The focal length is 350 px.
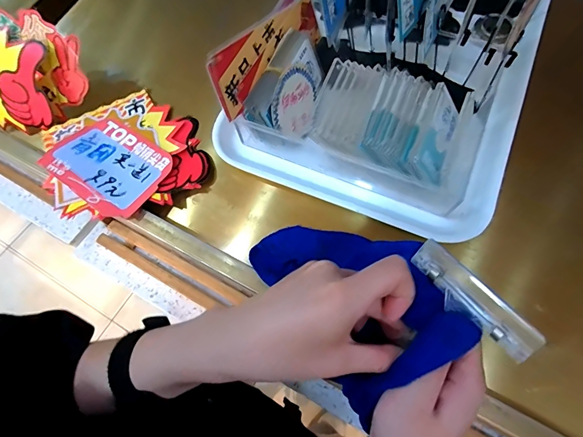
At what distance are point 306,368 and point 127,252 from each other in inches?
24.97

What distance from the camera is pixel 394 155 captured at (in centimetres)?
31.3

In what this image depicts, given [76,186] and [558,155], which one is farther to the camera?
[558,155]

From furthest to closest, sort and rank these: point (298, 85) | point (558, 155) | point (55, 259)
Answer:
point (55, 259) → point (558, 155) → point (298, 85)

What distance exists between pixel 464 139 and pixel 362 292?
0.214m

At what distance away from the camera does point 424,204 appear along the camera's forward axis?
0.351 meters

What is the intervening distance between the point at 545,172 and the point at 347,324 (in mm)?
641

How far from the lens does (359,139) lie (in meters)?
0.318

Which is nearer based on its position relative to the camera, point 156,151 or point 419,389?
point 419,389

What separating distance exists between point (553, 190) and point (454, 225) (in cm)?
43.0

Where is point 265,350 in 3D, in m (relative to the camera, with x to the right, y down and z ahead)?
(-0.015, 0.077, 0.204)

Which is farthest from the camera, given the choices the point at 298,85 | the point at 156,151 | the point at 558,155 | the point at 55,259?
the point at 55,259

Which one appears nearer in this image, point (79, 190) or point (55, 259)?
point (79, 190)

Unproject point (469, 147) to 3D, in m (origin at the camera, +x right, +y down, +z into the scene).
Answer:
(0.165, -0.066, 0.325)

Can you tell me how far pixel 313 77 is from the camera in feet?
1.253

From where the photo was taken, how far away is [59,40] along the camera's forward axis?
0.389 meters

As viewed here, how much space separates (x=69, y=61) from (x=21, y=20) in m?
0.057

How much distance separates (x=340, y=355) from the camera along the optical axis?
0.675 ft

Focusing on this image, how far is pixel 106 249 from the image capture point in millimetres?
747

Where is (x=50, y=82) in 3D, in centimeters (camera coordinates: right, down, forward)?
(-27.7, -15.7, 40.4)

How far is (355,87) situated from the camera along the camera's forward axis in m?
0.340

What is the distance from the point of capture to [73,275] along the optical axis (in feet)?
5.339

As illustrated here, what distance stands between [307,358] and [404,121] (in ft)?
0.746
